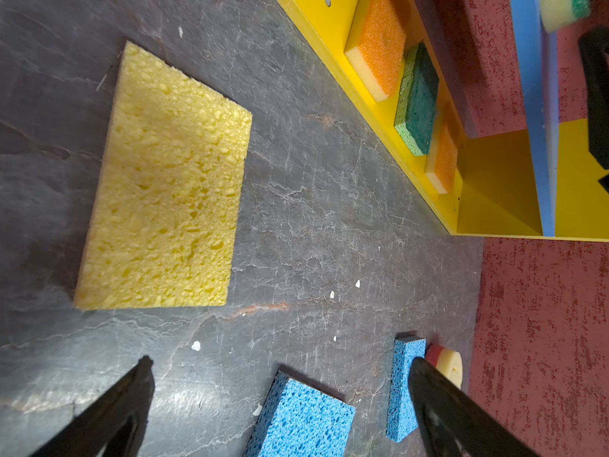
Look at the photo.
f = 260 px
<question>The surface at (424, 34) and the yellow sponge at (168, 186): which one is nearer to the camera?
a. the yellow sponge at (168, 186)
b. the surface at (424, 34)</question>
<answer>a</answer>
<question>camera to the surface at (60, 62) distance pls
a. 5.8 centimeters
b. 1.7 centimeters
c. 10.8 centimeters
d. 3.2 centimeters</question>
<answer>c</answer>
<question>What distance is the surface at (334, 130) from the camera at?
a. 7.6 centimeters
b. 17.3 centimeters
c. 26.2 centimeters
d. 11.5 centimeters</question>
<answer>c</answer>
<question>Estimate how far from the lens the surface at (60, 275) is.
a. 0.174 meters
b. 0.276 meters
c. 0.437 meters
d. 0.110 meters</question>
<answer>d</answer>
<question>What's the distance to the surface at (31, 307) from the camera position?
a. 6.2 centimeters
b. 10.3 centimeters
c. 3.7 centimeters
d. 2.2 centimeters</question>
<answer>b</answer>
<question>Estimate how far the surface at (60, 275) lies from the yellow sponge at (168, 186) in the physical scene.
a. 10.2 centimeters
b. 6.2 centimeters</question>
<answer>b</answer>
